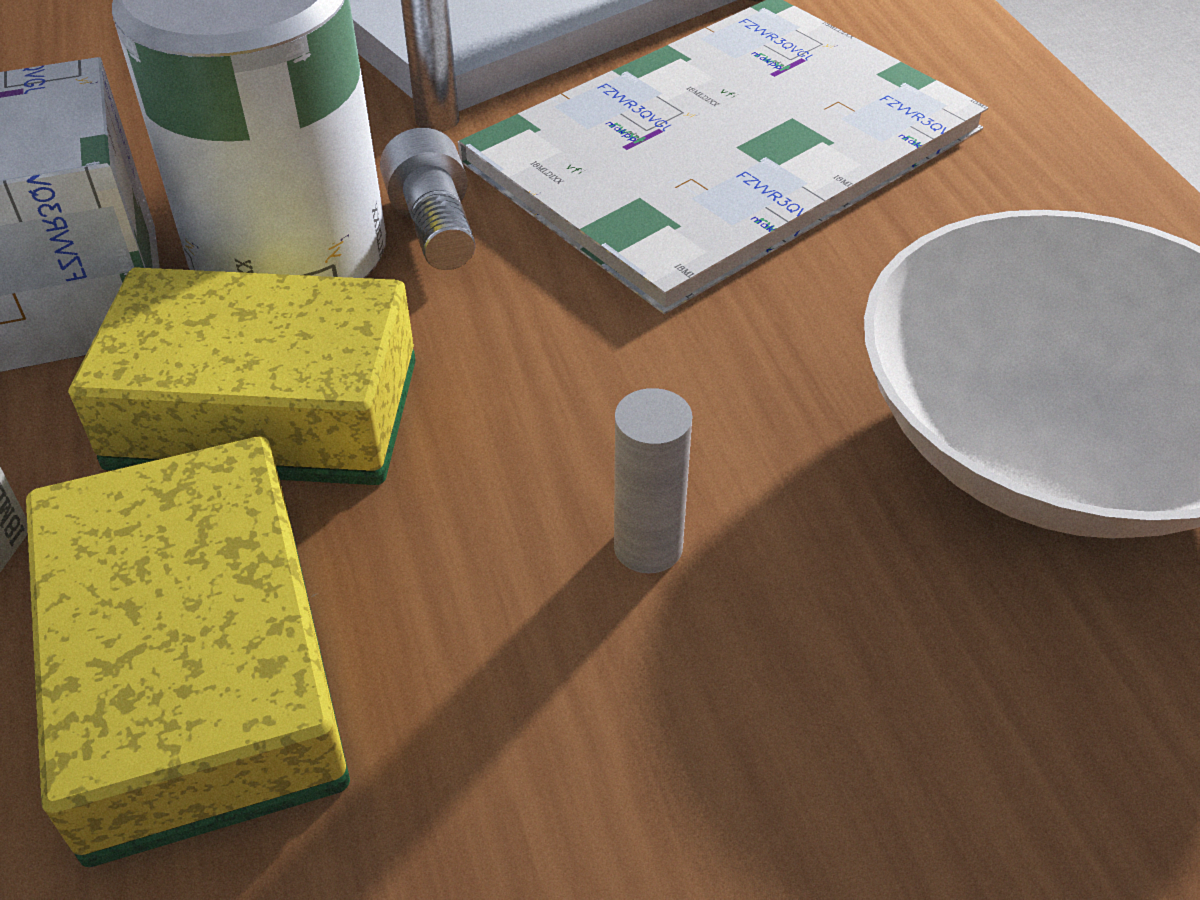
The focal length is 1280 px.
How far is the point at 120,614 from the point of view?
33.7cm

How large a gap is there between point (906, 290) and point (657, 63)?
19.7cm

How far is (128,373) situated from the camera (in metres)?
0.392

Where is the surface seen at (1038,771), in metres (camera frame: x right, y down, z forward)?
(0.117, 0.085, 0.341)

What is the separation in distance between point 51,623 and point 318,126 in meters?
0.180

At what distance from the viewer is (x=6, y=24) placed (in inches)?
23.92

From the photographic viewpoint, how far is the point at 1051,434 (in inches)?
16.50

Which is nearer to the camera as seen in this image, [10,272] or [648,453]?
[648,453]

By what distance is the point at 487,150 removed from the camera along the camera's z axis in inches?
20.39

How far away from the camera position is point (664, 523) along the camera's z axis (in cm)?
37.0

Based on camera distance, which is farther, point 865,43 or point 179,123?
point 865,43

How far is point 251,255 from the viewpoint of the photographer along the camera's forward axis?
443 millimetres

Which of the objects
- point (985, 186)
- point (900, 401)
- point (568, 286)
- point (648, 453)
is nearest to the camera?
point (648, 453)

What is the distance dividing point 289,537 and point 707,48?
32.4cm

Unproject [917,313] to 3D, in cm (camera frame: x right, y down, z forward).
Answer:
(10.6, -4.6, 42.9)

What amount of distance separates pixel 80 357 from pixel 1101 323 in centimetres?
35.5

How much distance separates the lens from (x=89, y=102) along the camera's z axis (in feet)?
1.398
